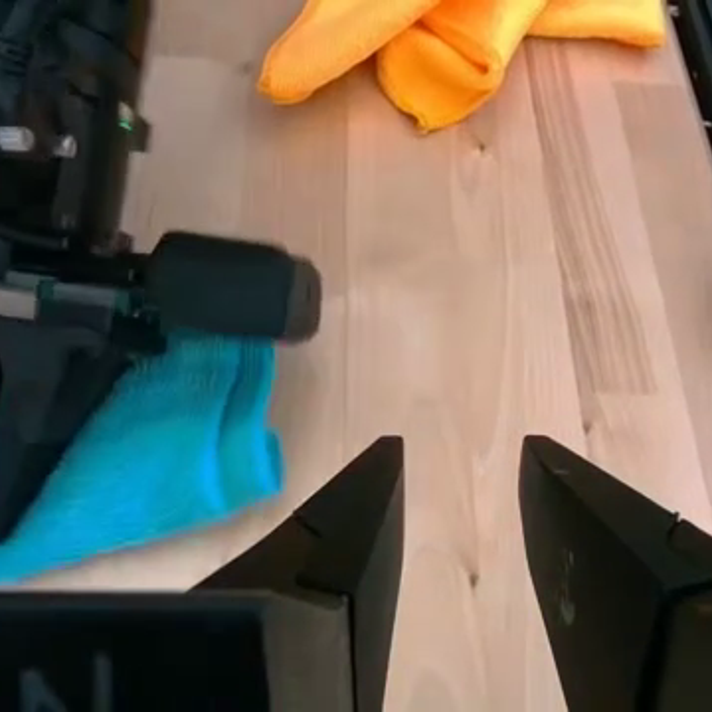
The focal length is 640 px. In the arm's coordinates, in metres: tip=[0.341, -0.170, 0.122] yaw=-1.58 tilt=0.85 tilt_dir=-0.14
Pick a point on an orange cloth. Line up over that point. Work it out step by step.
Orange cloth: pixel (447, 40)
Where the gripper would land: (380, 589)
Gap right in the picture ≈ 0.024 m
Gap up in the picture ≈ 0.242 m
Picture right, in the arm's axes = (cos(yaw), sin(yaw)) = (cos(-1.58), sin(-1.58)) = (-0.009, -1.000)
Picture up, in the arm's axes = (-sin(yaw), cos(yaw)) = (1.000, -0.009)
Move = gap right * picture right + gap up * picture up = 0.024 * (-0.009, -1.000) + 0.242 * (1.000, -0.009) = (0.242, -0.026) m
Target = tip + move = (0.341, -0.170) + (0.242, -0.026) = (0.583, -0.196) m
Length of the move = sqrt(0.242^2 + (-0.026)^2) = 0.243 m
Lined up to begin with (within 0.02 m)? 0.243 >= 0.02, so no
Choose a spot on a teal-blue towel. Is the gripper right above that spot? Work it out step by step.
Teal-blue towel: pixel (171, 463)
Where the gripper would land: (380, 589)
Gap right in the picture ≈ -0.075 m
Gap up in the picture ≈ 0.040 m
Picture right, in the arm's axes = (cos(yaw), sin(yaw)) = (cos(-1.58), sin(-1.58)) = (-0.009, -1.000)
Picture up, in the arm's axes = (-sin(yaw), cos(yaw)) = (1.000, -0.009)
Move = gap right * picture right + gap up * picture up = -0.075 * (-0.009, -1.000) + 0.040 * (1.000, -0.009) = (0.041, 0.075) m
Target = tip + move = (0.341, -0.170) + (0.041, 0.075) = (0.382, -0.095) m
Length of the move = sqrt(0.041^2 + 0.075^2) = 0.085 m
Lined up (within 0.02 m)? 0.085 >= 0.02, so no
